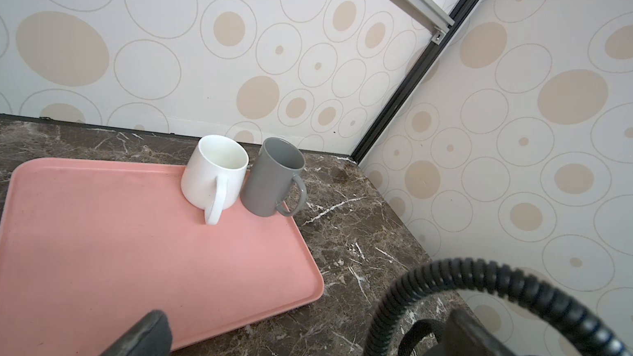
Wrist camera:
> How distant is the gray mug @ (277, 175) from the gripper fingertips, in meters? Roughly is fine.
The gray mug @ (277, 175) sits 0.36 m from the gripper's fingertips.
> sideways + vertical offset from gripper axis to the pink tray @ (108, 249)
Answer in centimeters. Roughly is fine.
Aligning the claw with the pink tray @ (108, 249) in gripper coordinates takes 24 cm to the left and 14 cm down.
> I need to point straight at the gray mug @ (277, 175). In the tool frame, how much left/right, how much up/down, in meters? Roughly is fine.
In the gripper frame, pointing the fingers straight at the gray mug @ (277, 175) calls for a shift of 0.04 m to the left and 0.12 m down.
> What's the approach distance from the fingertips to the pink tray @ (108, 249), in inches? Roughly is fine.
The remaining forward travel before the fingers are even with the pink tray @ (108, 249) is 8 in.
